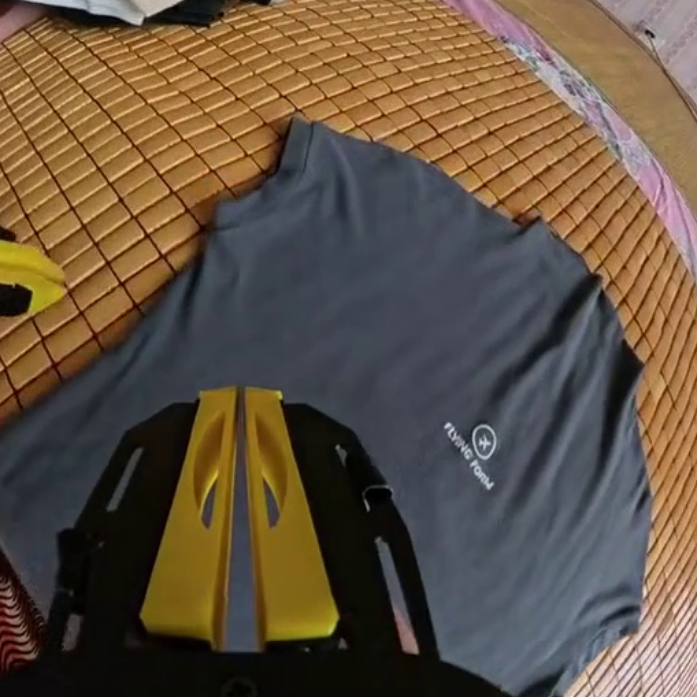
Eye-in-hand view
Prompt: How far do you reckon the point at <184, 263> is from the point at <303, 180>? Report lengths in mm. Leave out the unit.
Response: 127

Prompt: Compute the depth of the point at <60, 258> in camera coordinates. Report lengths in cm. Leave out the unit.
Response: 24.8

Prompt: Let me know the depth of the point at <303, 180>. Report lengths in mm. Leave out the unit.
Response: 317

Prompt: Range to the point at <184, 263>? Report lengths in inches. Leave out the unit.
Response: 10.7

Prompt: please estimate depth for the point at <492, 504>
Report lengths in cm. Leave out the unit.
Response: 28.8

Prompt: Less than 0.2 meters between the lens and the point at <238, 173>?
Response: No

